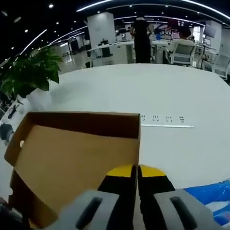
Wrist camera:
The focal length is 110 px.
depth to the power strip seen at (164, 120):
11.3 in.
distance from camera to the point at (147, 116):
12.3 in.
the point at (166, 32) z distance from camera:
134.6 in.
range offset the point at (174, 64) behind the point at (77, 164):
62.0 in.
